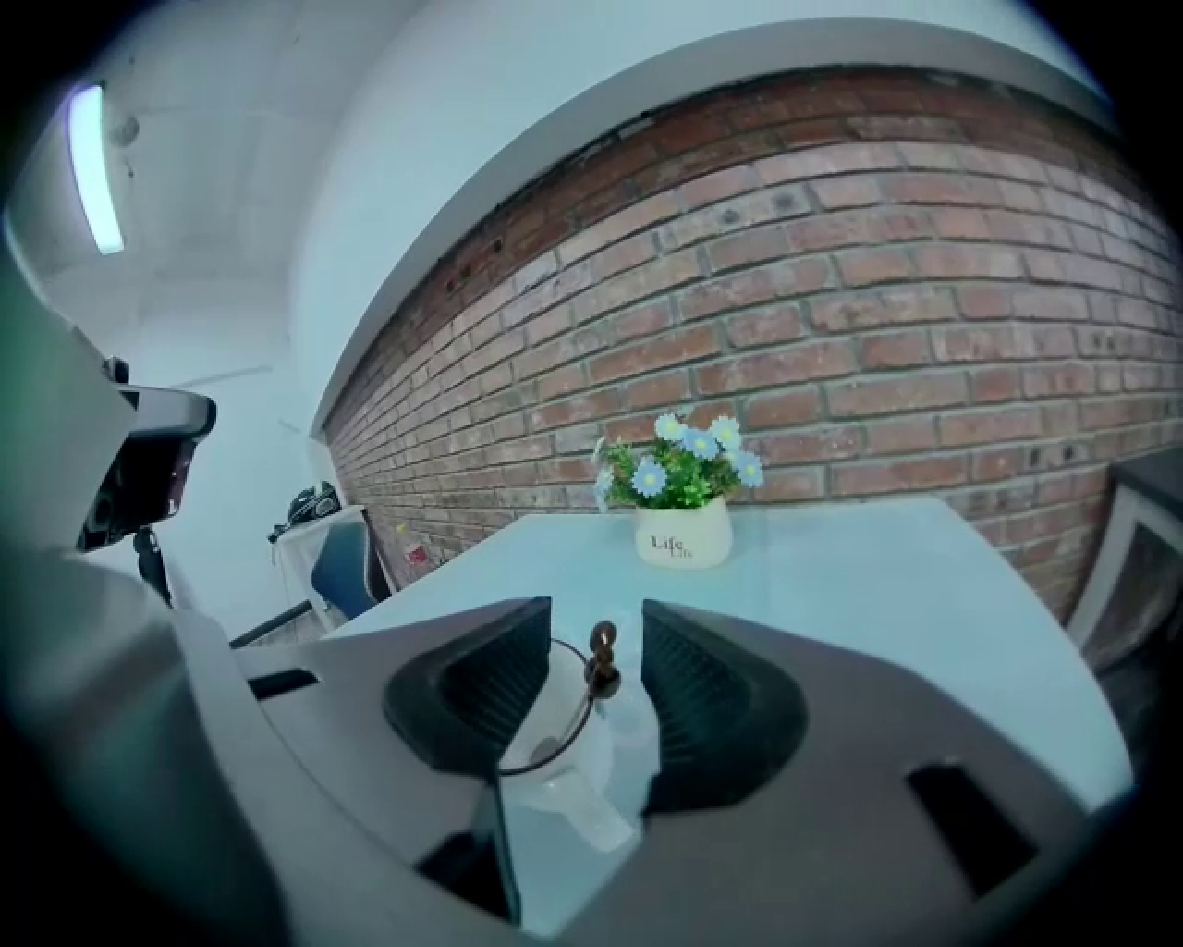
- the small pot estimated length: 4.5 in
- the small pot camera distance: 11.7 in
